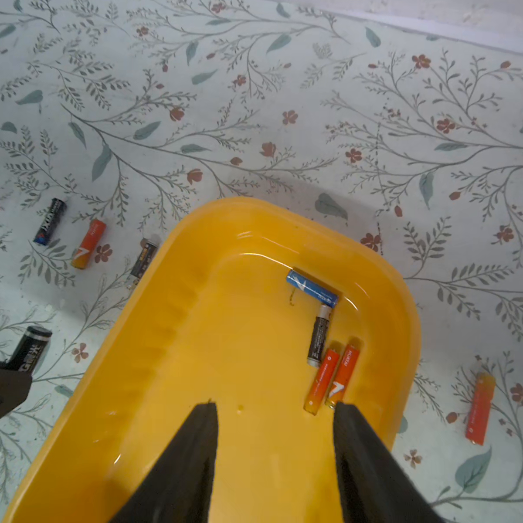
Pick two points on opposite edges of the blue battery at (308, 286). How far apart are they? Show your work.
Real size ≈ 4.4 cm
Opposite edges: (287, 274), (336, 303)
Apparent size = sqrt((336 - 287)^2 + (303 - 274)^2) = 57 px
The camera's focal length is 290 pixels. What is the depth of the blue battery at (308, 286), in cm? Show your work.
Distance from the camera = focal length * real size / apparent size = 290 * 4.4 / 57 = 22.4 cm
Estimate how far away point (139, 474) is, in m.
0.209
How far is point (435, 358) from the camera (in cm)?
22.1
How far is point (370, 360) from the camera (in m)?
0.217
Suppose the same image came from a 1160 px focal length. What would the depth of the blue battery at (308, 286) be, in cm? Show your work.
Distance from the camera = focal length * real size / apparent size = 1160 * 4.4 / 57 = 89.5 cm
